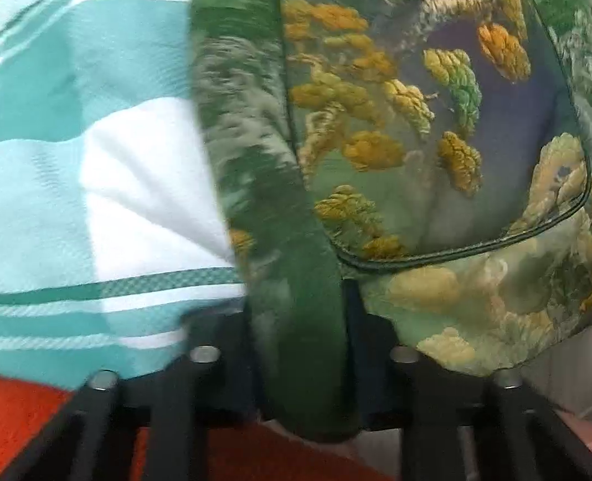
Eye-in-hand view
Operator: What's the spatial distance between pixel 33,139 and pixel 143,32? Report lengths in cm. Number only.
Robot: 7.4
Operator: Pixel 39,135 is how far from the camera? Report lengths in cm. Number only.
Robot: 12.3
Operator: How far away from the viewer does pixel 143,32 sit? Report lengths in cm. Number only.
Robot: 12.3
